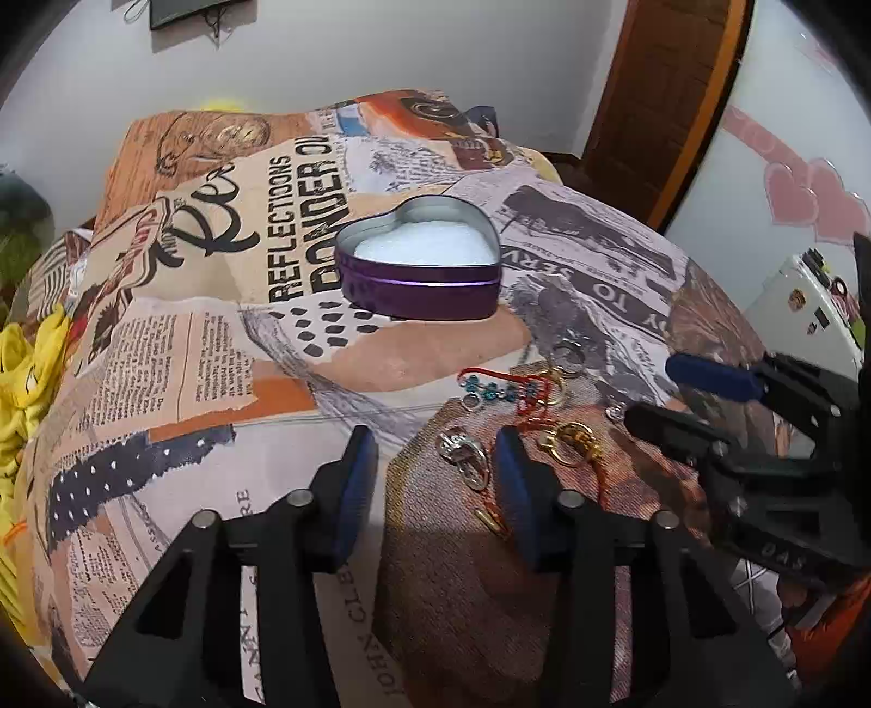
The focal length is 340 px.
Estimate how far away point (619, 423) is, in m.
0.15
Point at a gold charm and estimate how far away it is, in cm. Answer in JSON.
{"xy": [572, 438], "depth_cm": 14.0}
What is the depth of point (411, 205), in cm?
21.9
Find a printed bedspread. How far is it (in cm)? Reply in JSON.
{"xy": [207, 348], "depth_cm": 13.8}
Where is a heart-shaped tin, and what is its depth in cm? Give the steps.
Pixel: (419, 255)
Opposite edges: (336, 257), (499, 257)
Size in the image = 499 - 336 = 163 px
Real size ≈ 9.0 cm
Depth = focal length · real size / size in the image = 340 · 9.0 / 163 = 18.8 cm
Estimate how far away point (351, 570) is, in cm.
8.9
